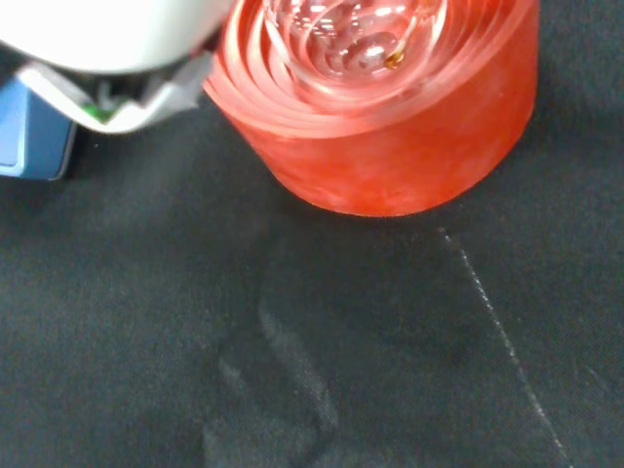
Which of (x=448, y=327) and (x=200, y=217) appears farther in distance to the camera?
(x=200, y=217)

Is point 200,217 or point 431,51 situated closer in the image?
point 431,51

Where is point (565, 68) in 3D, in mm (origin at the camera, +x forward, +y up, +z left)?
(177, 49, -74)

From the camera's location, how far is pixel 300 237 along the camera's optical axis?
0.184m

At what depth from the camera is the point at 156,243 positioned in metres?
0.199

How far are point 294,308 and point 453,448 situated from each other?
0.189ft

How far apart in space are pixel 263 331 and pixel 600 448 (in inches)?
3.59

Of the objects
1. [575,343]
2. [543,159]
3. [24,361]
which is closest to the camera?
[575,343]

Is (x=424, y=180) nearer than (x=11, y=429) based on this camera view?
Yes

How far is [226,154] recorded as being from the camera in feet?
0.670

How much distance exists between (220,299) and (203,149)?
5.6 centimetres

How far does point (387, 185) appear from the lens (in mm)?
160

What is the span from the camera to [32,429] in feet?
0.612

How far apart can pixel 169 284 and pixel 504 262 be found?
0.338 feet

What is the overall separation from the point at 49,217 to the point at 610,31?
0.195m

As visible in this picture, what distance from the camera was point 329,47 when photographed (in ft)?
0.520

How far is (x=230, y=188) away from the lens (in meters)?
0.198

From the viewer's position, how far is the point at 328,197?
173 millimetres

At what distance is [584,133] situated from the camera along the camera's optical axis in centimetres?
16.8

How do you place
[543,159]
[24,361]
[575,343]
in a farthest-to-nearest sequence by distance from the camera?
1. [24,361]
2. [543,159]
3. [575,343]

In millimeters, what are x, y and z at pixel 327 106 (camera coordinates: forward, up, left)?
(155, 33, -3)

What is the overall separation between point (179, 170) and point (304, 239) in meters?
0.056

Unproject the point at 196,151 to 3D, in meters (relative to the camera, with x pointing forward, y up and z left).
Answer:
(0.209, 0.029, 0.041)
